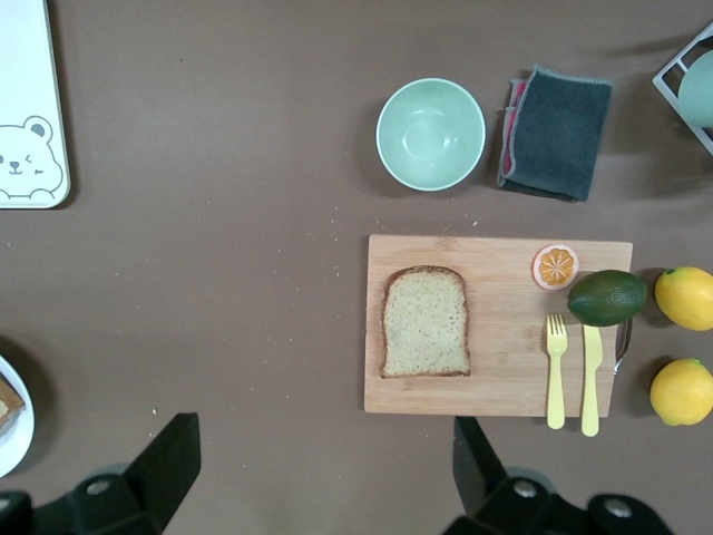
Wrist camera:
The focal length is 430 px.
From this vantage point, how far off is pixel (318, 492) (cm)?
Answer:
61.3 centimeters
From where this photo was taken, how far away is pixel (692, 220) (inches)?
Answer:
21.1 inches
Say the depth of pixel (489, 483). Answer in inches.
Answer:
4.4 inches
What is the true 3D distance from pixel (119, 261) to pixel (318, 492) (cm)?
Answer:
41.9 centimeters
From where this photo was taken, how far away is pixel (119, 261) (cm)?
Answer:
55.7 centimeters
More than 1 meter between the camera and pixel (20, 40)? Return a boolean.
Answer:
false
